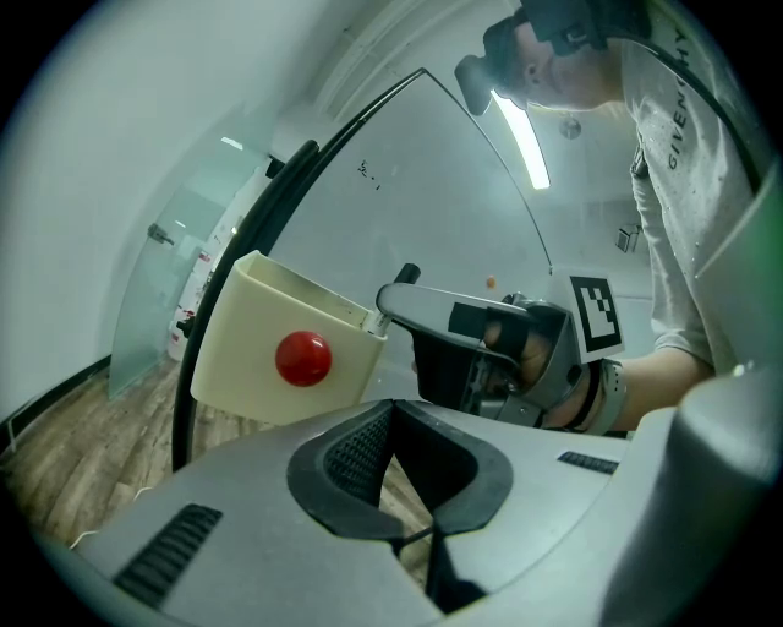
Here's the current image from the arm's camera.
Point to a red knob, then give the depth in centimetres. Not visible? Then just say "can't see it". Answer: 304,359, 9cm
